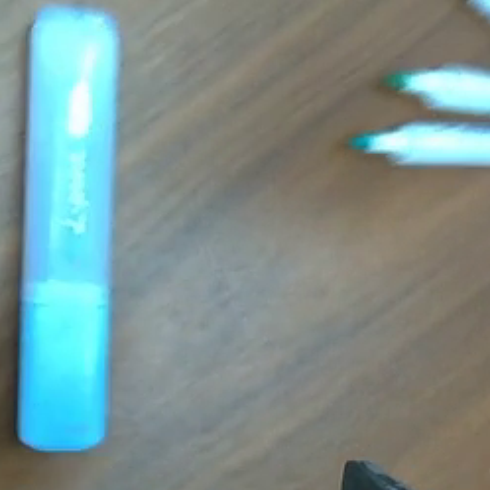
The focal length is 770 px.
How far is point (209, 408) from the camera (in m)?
0.241
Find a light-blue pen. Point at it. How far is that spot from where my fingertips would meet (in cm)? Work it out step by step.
Where the fingertips would meet: at (145, 475), depth ≈ 14.8 cm
Light-blue pen: at (71, 111), depth ≈ 20.1 cm
Forward = object depth - fingertip depth = 20.1 - 14.8 = 5.3 cm
Right of the fingertips ≈ -2.2 cm
Down from the fingertips ≈ -8.7 cm
Distance = √(forward² + right² + down²) = √(5.3² + (-2.2)² + (-8.7)²) = 10.4 cm
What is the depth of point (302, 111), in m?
0.241
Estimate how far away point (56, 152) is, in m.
0.202
